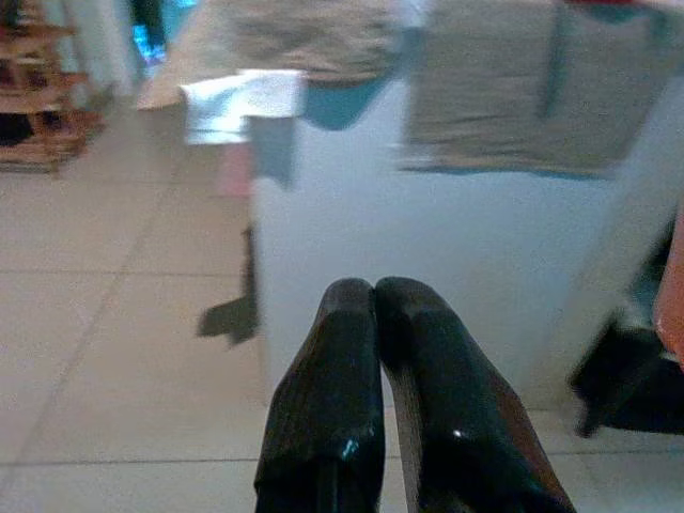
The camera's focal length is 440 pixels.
What's the distance to the spot at [269, 332] from the camera position?
78.1cm
What's the distance to the spot at [589, 58] from the camera position?
49.0cm
What's the distance to the spot at [579, 440] from the camera position?
87.1cm
What's the distance to the spot at [633, 464] from the camera position?
84.6cm
What's the distance to the spot at [440, 366] from the camera position?
6.5cm
